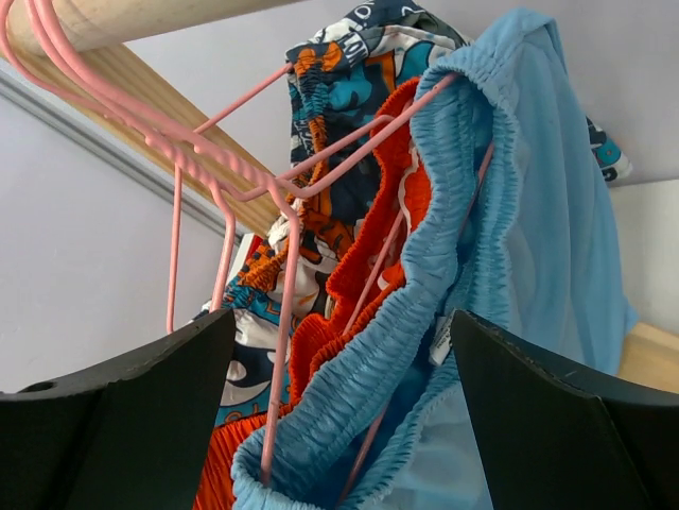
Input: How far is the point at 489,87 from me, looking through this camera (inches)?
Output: 8.5
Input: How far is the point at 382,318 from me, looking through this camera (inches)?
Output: 7.5
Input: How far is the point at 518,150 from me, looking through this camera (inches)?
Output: 8.6
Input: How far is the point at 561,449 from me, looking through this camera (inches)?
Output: 3.2
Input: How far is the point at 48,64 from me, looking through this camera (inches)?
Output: 8.3
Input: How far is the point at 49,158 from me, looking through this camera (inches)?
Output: 29.6
